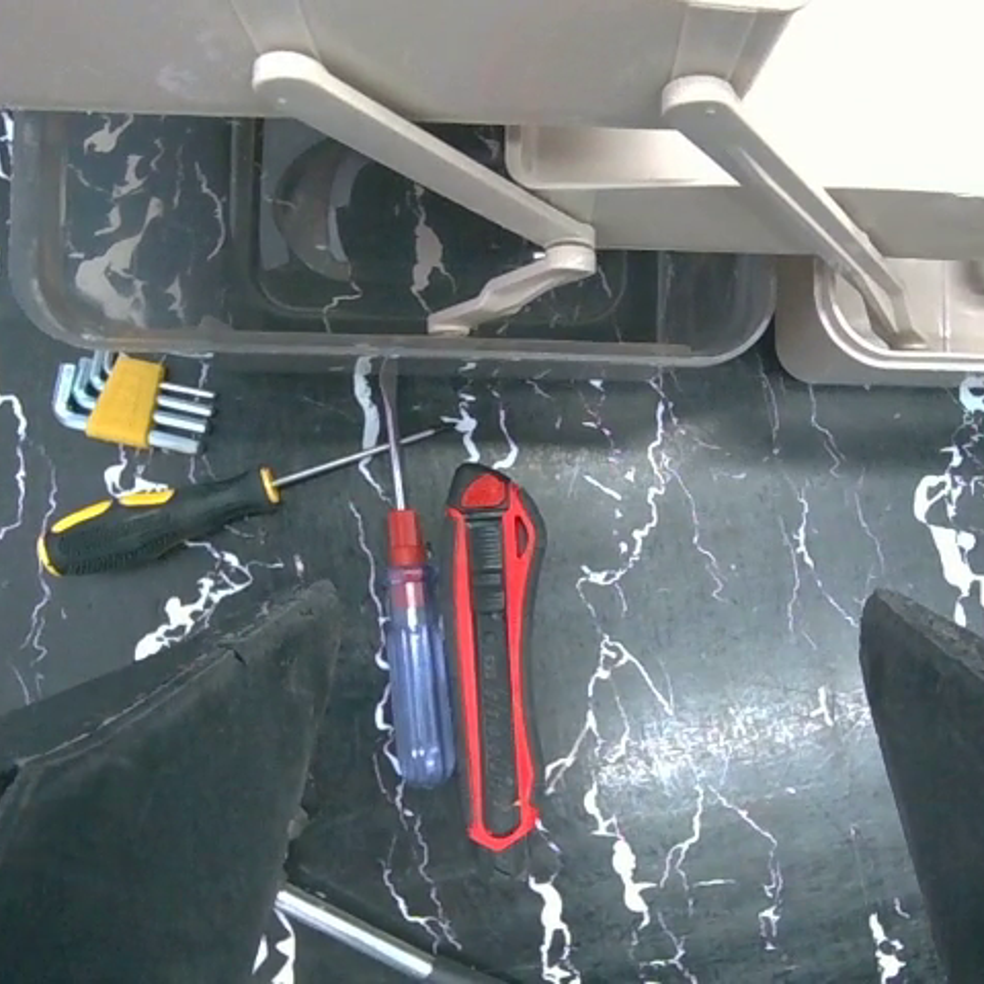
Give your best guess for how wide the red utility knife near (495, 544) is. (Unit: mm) About 30mm, judging by the image.
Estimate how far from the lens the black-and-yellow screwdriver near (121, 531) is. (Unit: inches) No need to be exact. Estimated at 13in.
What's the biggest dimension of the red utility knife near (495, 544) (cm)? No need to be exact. Probably 14cm.
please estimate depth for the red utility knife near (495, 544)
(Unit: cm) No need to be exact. Estimated at 34cm.
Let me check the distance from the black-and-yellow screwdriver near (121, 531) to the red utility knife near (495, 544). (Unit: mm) My estimate is 134mm.
